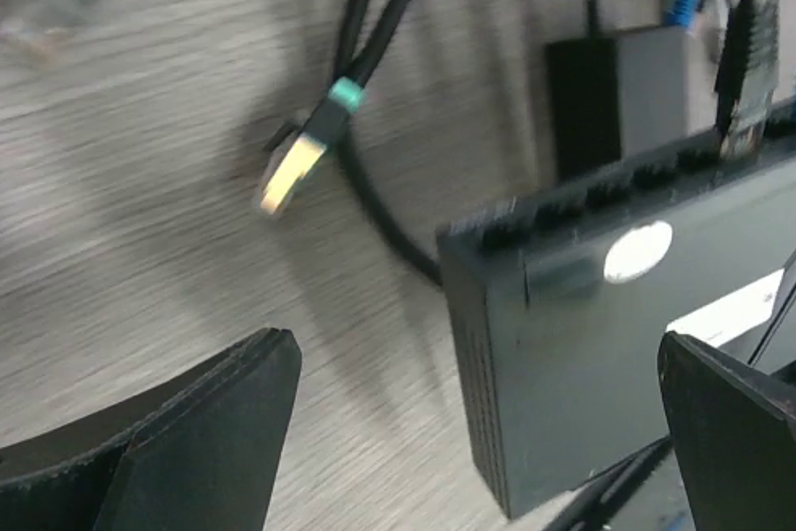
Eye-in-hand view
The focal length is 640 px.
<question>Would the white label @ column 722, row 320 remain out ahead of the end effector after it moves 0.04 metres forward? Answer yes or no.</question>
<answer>no</answer>
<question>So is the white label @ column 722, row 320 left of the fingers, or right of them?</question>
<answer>right</answer>
